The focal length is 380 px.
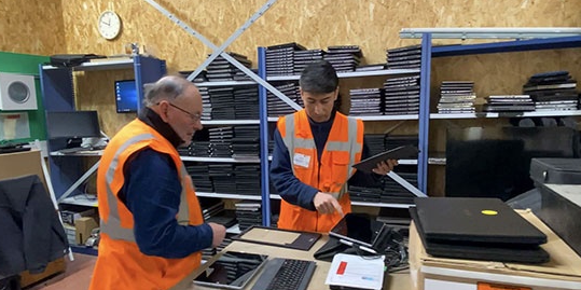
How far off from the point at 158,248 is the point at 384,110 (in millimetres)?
2165

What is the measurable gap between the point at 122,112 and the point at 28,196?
1.56 m

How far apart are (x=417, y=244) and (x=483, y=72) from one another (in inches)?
96.5

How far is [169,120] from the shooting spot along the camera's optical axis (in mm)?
1421

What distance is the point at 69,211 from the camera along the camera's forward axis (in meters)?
4.14

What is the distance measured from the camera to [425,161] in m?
2.79

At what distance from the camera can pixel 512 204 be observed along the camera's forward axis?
178 cm

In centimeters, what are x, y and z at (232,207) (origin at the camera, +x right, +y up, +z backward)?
(-60, -64, -389)

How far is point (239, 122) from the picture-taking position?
11.0ft

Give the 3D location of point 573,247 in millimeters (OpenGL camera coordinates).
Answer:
(684, -248, -910)

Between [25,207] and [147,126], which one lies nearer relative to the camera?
[147,126]

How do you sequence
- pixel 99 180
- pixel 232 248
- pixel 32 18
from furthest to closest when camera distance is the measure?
1. pixel 32 18
2. pixel 232 248
3. pixel 99 180

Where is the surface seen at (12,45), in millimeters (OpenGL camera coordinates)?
(-2826, 1005, -3913)

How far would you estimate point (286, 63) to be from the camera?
313 cm

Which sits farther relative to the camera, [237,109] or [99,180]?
[237,109]

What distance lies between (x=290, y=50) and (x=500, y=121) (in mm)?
1729

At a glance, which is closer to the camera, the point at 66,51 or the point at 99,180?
the point at 99,180

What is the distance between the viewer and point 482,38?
2.85m

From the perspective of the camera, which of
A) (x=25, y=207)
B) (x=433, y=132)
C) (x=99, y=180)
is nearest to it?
(x=99, y=180)

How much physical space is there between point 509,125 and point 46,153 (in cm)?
451

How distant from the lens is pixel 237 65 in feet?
10.7

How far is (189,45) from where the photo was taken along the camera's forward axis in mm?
3881

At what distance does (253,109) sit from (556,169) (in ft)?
7.96
